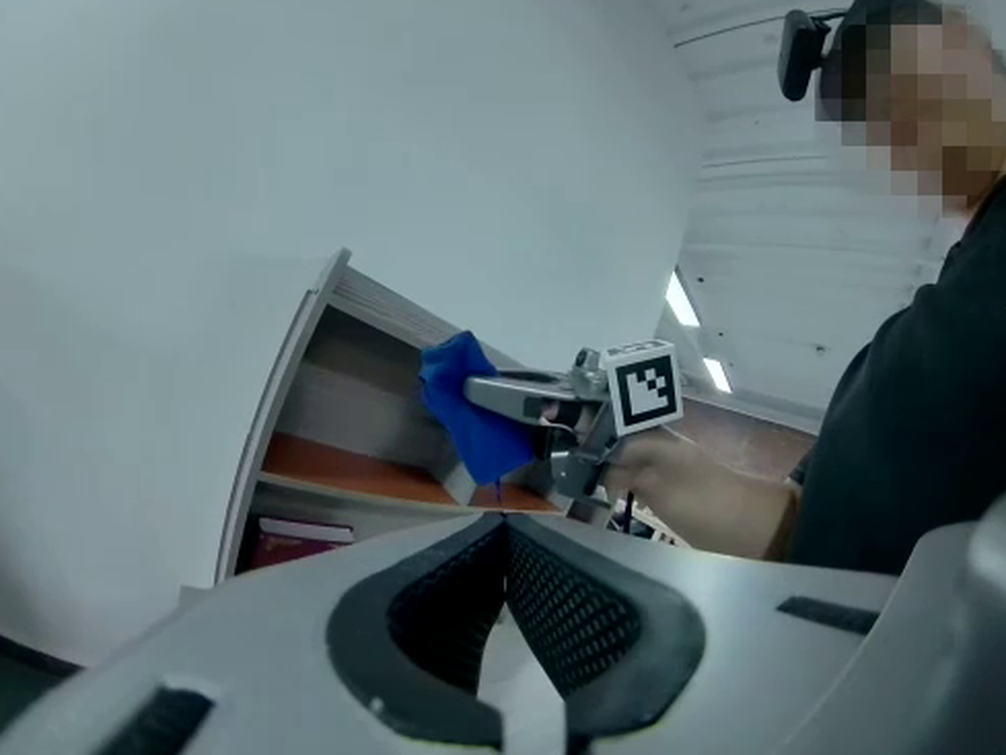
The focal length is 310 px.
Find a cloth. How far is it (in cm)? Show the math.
Location: (463, 408)
Edge pixels: (437, 346), (508, 473)
Size in the image = sqrt((508 - 437)^2 + (473 - 346)^2) = 145 px
Real size: about 14.2 cm
Distance from the camera = focal length * real size / size in the image = 310 * 14.2 / 145 = 30.4 cm
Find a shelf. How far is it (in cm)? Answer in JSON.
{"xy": [336, 437], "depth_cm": 45.2}
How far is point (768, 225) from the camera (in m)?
1.558
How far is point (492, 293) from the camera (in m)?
0.586
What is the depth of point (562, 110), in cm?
60.4
